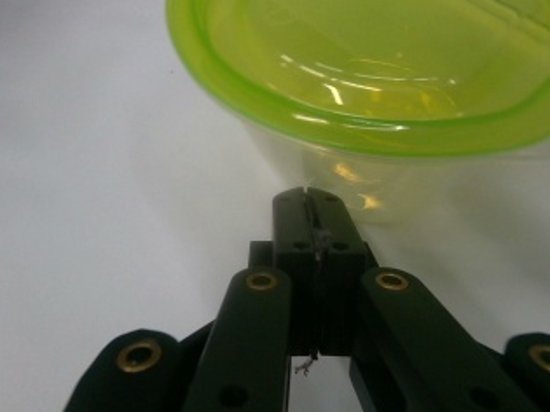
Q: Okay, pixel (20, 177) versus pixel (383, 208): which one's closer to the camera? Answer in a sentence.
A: Between pixel (20, 177) and pixel (383, 208), the lens is nearest to pixel (383, 208).
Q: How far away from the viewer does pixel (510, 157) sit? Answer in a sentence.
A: Pixel (510, 157) is at a depth of 13.1 cm.
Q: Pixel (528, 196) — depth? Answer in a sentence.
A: Pixel (528, 196) sits 12.3 cm from the camera.
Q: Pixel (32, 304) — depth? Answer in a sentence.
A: In this image, the depth of pixel (32, 304) is roughly 12.5 cm.
